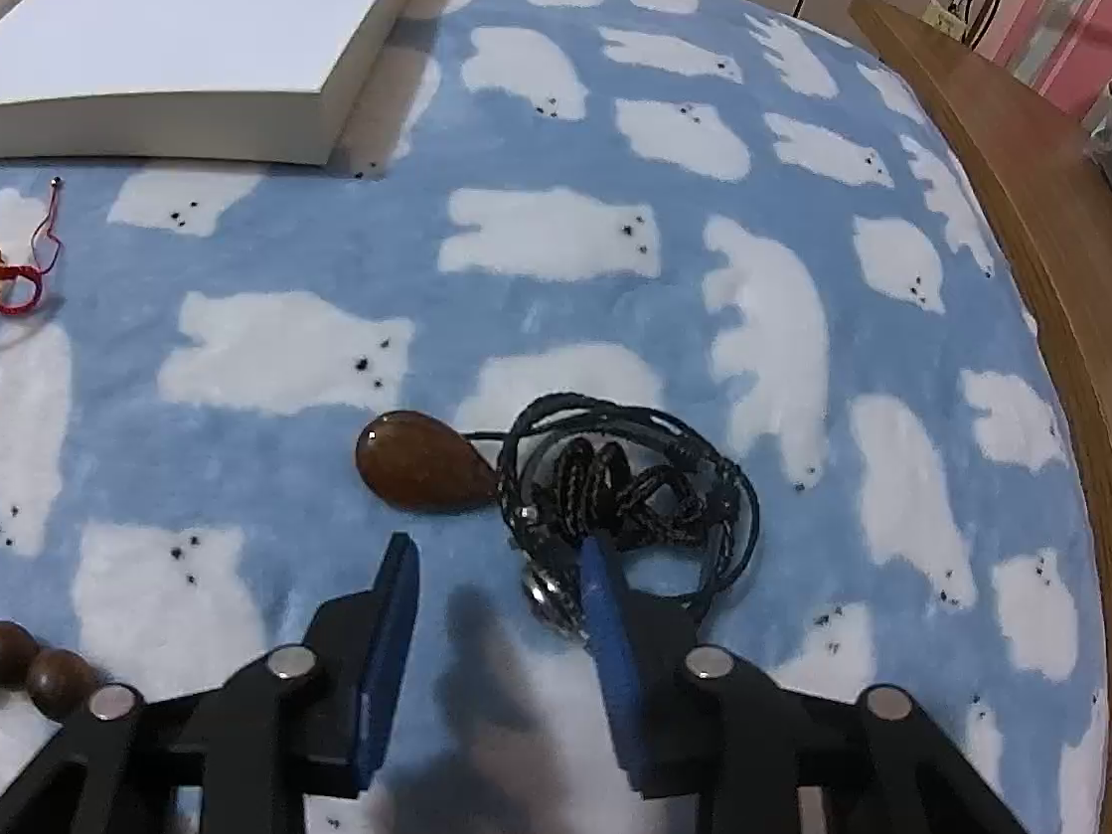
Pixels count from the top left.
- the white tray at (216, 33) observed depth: 25.3 cm
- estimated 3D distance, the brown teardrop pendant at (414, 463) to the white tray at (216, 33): 25.7 cm
